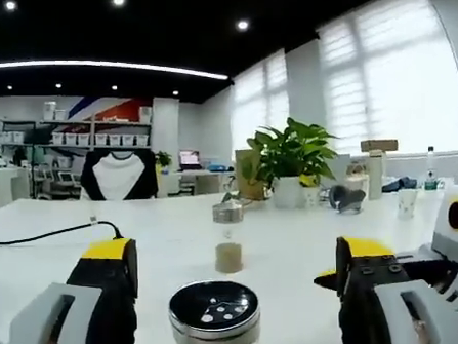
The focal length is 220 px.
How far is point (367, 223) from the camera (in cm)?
52.4
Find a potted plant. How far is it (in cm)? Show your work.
Pixel: (303, 155)
Endpoints: (264, 183), (323, 128)
Size in pixels = sqrt((323 - 264)^2 + (183 - 128)^2) = 81 px
Actual size: about 31.9 cm
Depth = focal length * actual size / size in pixels = 220 * 31.9 / 81 = 86.6 cm
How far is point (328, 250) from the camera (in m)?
0.399
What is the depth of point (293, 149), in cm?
72.7
